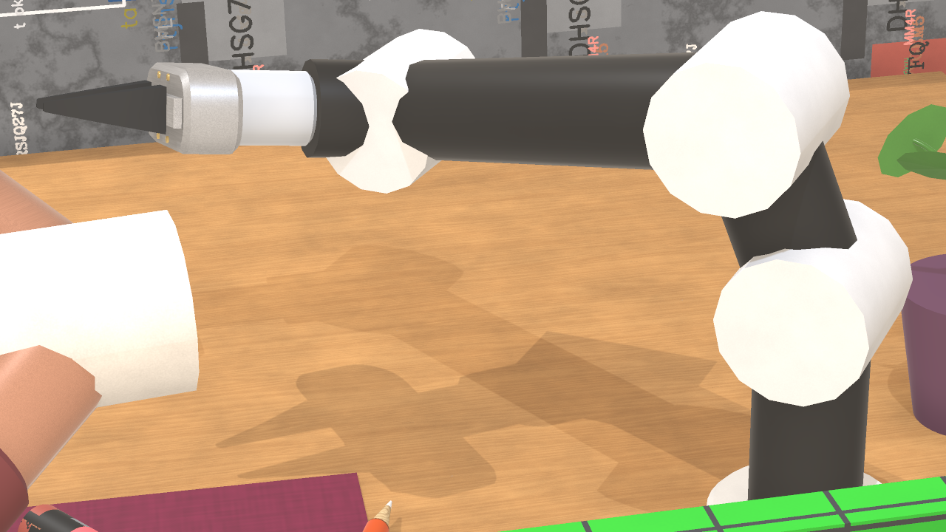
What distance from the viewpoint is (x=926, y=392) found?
1415mm

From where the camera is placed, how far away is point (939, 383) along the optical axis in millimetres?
1400

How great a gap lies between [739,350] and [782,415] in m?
0.053

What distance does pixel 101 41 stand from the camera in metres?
1.917

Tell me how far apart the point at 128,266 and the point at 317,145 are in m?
0.661

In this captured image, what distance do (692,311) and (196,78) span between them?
1.476 ft

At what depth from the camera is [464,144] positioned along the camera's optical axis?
54.50 inches

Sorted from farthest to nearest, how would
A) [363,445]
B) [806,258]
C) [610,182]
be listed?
[610,182]
[363,445]
[806,258]

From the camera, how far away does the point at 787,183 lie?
114.3 cm

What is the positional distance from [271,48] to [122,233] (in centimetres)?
116.1

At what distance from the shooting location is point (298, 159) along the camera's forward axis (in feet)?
6.287

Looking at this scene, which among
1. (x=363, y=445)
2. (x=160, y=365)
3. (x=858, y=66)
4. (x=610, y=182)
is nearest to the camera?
(x=160, y=365)

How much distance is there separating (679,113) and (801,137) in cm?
6.9

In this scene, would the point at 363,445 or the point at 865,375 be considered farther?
the point at 363,445

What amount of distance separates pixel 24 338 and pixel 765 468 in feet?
1.910

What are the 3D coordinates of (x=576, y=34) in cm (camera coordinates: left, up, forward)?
(-10.0, 22.4, 200.5)

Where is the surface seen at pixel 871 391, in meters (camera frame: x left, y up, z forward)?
(-0.284, -0.090, 1.480)

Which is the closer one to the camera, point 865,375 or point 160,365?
point 160,365

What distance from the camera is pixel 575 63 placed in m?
1.294

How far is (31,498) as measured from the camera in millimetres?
1372

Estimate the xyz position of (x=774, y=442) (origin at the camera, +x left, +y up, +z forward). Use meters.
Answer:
(-0.178, -0.104, 1.231)

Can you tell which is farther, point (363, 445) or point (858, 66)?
point (858, 66)

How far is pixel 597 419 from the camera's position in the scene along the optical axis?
57.20 inches
